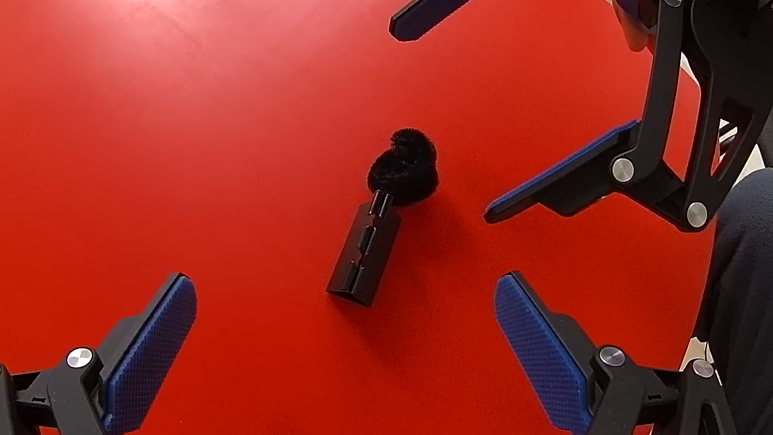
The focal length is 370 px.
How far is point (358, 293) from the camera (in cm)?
13.5
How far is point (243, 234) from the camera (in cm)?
15.7
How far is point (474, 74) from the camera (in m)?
0.205
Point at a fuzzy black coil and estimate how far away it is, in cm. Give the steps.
Pixel: (404, 171)
Edge pixels: (388, 198), (429, 139)
Apparent size = sqrt((429 - 388)^2 + (198 - 139)^2) = 72 px
Real size ≈ 3.1 cm
Distance = focal length * real size / apparent size = 370 * 3.1 / 72 = 15.9 cm
